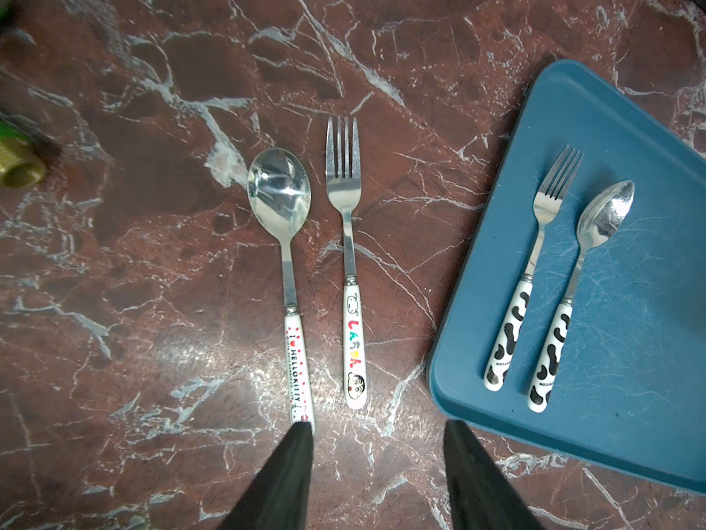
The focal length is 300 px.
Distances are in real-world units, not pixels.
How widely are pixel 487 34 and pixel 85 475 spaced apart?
0.378 m

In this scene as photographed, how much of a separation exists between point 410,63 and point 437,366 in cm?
20.5

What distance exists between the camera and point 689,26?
0.242 meters

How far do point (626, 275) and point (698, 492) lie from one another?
0.239 m

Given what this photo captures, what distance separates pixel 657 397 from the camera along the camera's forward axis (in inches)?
10.32

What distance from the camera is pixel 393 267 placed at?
0.703 ft

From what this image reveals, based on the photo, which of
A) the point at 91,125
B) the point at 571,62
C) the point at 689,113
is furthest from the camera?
the point at 689,113

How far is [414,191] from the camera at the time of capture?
0.212m

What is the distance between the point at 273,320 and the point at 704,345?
16.12 inches

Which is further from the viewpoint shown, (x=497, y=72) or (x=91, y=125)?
(x=497, y=72)

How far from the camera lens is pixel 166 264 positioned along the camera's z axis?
0.623ft

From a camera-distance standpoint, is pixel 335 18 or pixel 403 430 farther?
pixel 403 430

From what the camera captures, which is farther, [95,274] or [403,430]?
[403,430]

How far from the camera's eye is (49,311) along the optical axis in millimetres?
182

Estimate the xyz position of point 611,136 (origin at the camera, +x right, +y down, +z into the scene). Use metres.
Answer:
(0.216, -0.100, 0.231)

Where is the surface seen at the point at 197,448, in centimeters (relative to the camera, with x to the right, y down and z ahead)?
(-9.9, 11.1, 20.2)

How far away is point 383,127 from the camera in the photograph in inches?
8.05

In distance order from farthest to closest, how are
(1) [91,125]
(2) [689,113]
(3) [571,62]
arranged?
(2) [689,113] > (3) [571,62] > (1) [91,125]

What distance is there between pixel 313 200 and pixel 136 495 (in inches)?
8.06

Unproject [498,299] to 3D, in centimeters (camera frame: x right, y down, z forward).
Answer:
(11.5, 2.5, 22.5)

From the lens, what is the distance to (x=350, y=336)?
20.1 cm

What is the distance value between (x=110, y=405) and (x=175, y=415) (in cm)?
3.5

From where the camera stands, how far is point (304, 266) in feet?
0.668
